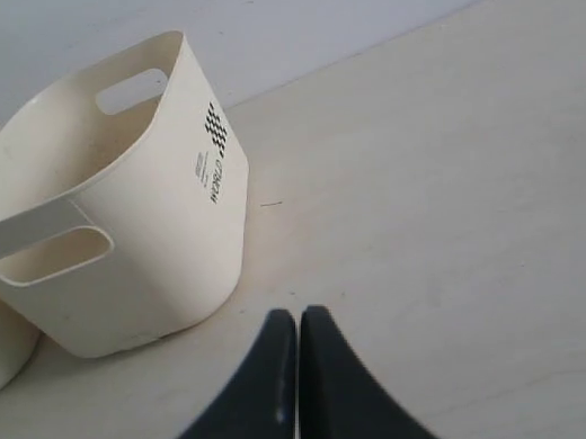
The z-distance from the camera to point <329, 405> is 8.0 cm.
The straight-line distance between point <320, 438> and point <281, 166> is 46.5 cm.
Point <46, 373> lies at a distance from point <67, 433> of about 7.6 cm.
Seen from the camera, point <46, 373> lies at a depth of 44.4 cm.
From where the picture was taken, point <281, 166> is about 53.2 cm away.
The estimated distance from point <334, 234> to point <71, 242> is 22.8 cm.
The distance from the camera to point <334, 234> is 42.0 cm.
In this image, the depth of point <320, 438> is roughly 7.4 cm.
